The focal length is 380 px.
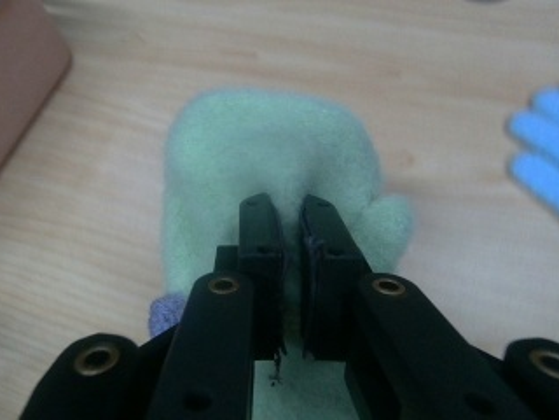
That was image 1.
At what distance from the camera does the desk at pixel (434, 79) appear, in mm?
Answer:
252 millimetres
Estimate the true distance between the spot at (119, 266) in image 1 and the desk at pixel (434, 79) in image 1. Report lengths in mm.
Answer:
226 millimetres
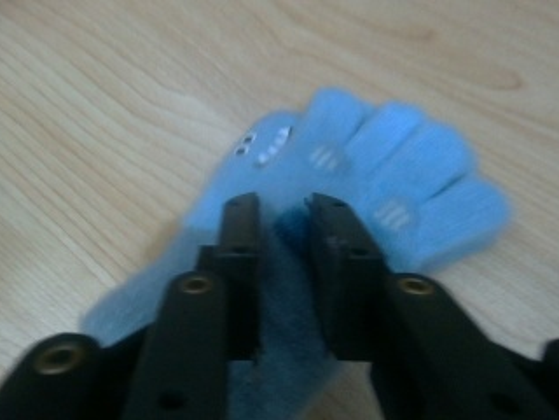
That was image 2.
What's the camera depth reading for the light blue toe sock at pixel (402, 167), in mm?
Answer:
112 millimetres
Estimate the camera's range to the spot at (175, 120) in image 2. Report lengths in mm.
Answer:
158 millimetres
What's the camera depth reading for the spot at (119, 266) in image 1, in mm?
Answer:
209 millimetres
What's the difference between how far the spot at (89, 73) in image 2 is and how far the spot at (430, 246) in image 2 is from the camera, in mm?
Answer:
65 millimetres
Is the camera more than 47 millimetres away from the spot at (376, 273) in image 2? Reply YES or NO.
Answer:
YES
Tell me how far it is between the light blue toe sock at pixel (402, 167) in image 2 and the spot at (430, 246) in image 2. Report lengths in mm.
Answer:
25 millimetres
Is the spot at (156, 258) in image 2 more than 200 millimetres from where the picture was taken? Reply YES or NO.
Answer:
NO
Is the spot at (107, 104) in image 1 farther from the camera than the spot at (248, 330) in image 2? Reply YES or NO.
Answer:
YES
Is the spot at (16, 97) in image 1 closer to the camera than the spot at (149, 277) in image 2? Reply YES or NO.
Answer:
NO
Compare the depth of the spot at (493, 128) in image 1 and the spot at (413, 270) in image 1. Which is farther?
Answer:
the spot at (493, 128) in image 1
